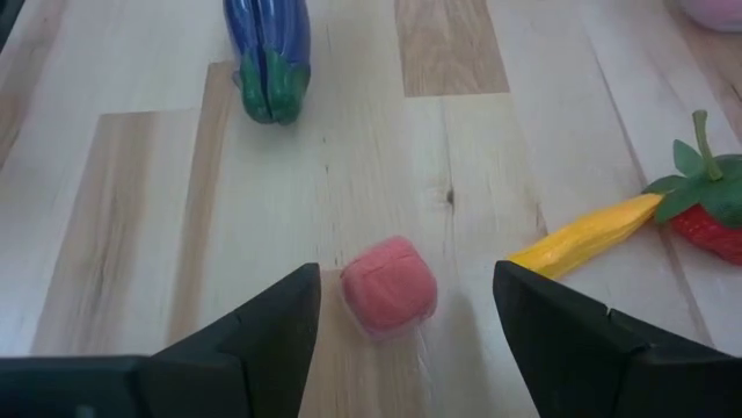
In a Ken Burns effect going from the strawberry at pixel x=710, y=221 to the purple eggplant, does the view drift right or left?
=> left
Sweeping a ruler's edge top-to-bottom across the picture, which object does it meet first, the purple eggplant or the strawberry at pixel x=710, y=221?
=> the purple eggplant
For someone opposite the camera, to bring the purple eggplant closer to the strawberry at pixel x=710, y=221, should I say move it to your left or right?
=> left
Does a band rising from the image's bottom edge touch the purple eggplant before it touches the strawberry at pixel x=710, y=221?
=> no
